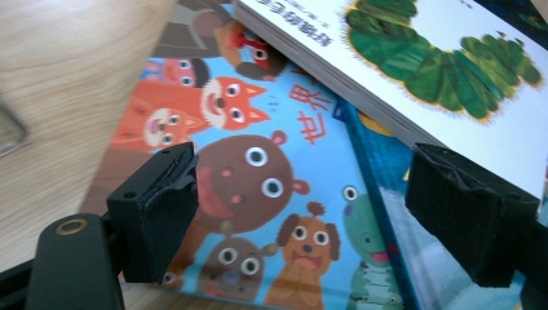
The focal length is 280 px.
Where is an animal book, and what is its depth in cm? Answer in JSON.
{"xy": [284, 248], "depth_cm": 11.5}
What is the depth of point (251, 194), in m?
0.120
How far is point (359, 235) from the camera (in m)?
0.125
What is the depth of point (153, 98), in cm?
12.5
